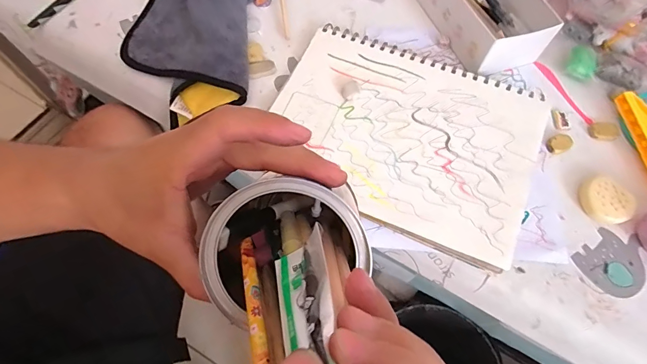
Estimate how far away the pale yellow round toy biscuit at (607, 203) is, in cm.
38.5
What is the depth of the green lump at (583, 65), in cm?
45.4
